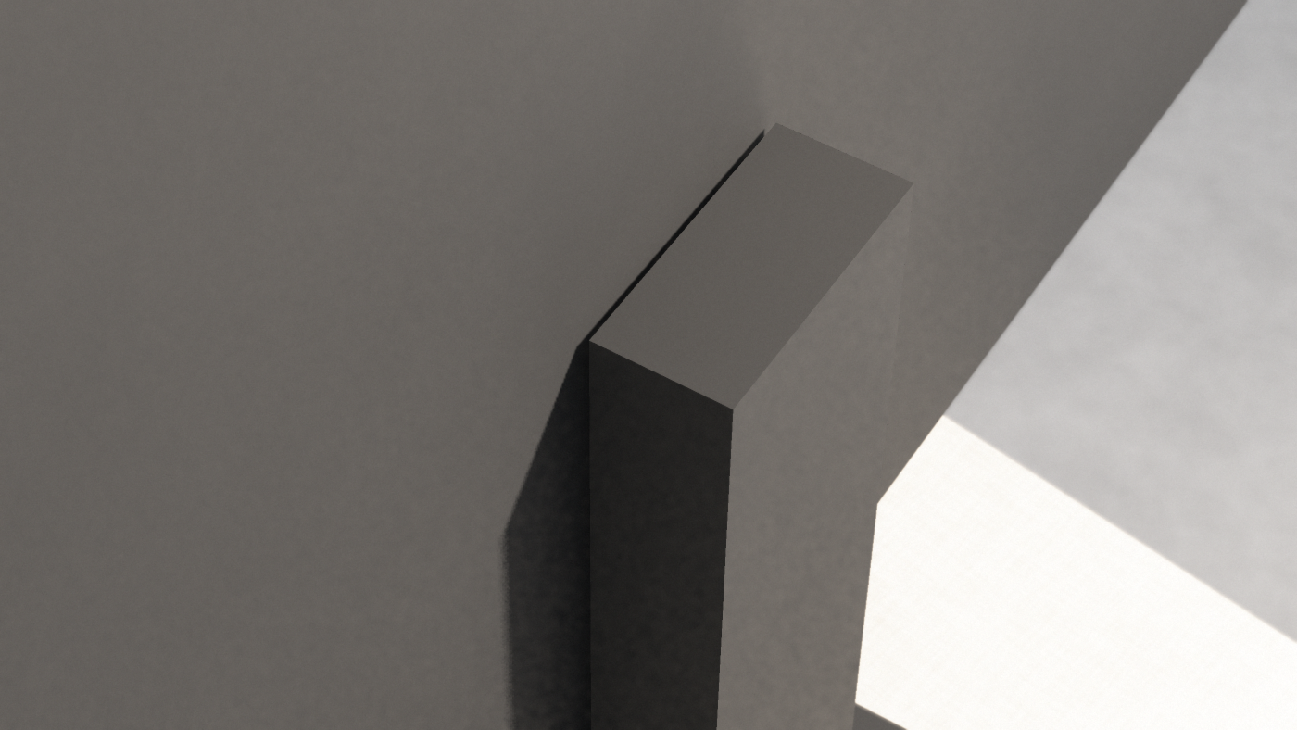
Q1. Say the depth of point (745, 377). I need it in m.
A1. It's 0.435 meters away.

Q2. What's the range from the camera to point (1218, 4)? I need it in m.
A2. Point (1218, 4) sits about 0.707 meters away.

Q3. How far from point (890, 509) is point (740, 225)? I need it in m.
A3. 0.330 meters

Q4. Now find how far point (1124, 283) is from point (69, 103). I need it in m.
A4. Best guess: 1.836 meters.

Q5. Looking at this photo, what's the depth of point (1124, 283)? I need it in m.
A5. Around 2.089 meters.

Q6. I want to know how far point (69, 103) is from the camera. I need it in m.
A6. Depth: 0.295 meters.

Q7. How far is point (745, 377) to point (1218, 4)? I need it in m.
A7. approx 0.310 meters

